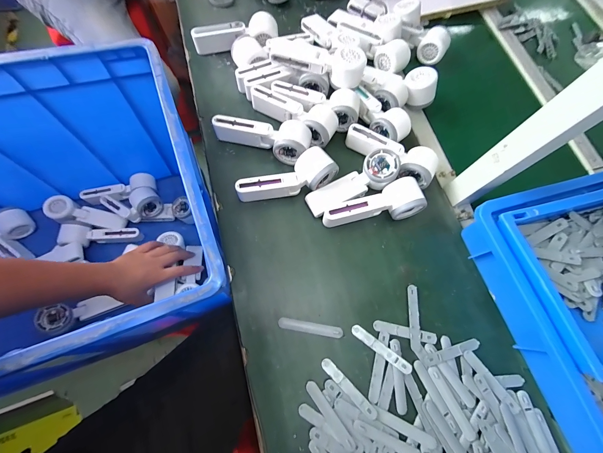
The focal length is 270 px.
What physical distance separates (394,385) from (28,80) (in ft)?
2.32

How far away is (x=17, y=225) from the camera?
0.61 meters

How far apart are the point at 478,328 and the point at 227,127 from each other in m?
0.52

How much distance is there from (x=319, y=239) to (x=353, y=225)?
0.07m

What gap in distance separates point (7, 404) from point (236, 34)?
4.525ft

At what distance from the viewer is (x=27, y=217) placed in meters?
0.63

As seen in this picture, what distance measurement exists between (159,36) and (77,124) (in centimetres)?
72.4

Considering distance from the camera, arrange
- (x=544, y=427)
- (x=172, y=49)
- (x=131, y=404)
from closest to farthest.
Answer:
(x=544, y=427) → (x=131, y=404) → (x=172, y=49)

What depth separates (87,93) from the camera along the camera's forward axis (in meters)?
0.46

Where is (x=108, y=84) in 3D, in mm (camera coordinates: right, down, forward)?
(-333, -244, 462)

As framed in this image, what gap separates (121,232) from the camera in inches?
24.97

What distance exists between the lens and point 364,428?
354 mm

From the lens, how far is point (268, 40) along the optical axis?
1.756ft

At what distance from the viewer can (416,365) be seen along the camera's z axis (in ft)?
1.27

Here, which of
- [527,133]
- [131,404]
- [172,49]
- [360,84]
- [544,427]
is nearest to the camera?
[527,133]

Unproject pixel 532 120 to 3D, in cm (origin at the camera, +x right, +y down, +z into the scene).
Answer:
(28.3, -13.0, 32.8)

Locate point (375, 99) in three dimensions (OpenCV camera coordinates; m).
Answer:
(0.139, -0.239, 0.506)

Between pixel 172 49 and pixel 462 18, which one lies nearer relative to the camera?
pixel 462 18

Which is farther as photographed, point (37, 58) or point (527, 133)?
point (37, 58)

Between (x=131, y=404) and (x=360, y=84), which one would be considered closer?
(x=131, y=404)

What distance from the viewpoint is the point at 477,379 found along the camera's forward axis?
38.0 centimetres

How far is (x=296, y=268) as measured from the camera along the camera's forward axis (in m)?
0.42

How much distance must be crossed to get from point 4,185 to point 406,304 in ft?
2.75
